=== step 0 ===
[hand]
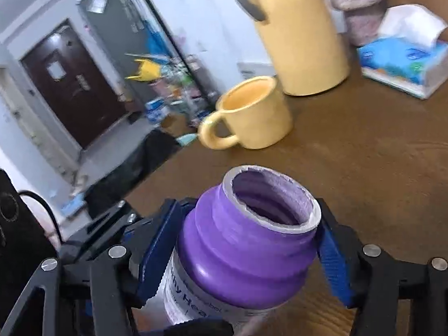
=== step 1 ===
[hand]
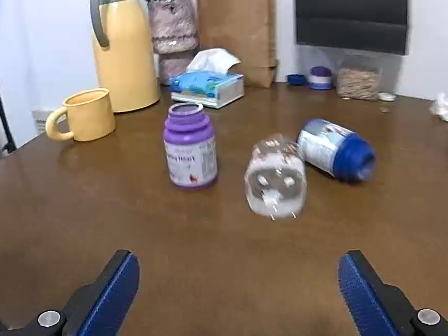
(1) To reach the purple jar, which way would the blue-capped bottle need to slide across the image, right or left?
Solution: left
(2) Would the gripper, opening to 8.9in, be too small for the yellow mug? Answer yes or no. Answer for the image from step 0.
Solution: no
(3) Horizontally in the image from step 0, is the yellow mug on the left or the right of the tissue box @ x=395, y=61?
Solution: left
